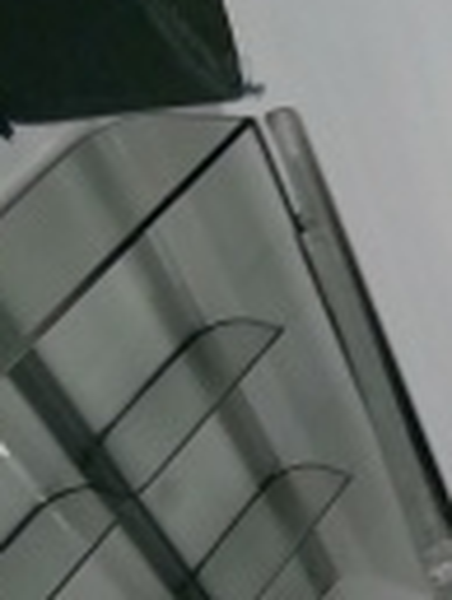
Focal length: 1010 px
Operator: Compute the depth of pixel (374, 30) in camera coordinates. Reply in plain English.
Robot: I'd say 30.9 centimetres.
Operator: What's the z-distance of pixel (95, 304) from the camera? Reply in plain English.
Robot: Estimated at 25.1 centimetres.
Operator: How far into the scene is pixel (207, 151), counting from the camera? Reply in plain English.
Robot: Its depth is about 20.9 centimetres.
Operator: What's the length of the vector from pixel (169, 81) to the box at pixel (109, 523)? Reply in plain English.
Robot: Looks like 19.3 centimetres.
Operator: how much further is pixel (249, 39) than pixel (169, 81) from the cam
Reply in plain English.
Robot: My estimate is 19.0 centimetres.
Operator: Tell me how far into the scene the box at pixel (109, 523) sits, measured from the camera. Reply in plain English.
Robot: Depth: 26.1 centimetres.
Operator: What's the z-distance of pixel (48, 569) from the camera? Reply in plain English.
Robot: Approximately 25.1 centimetres.
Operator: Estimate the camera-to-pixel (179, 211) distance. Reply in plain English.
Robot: Around 26.4 centimetres.
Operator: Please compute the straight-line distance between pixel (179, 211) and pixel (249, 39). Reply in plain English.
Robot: Around 4.8 centimetres.
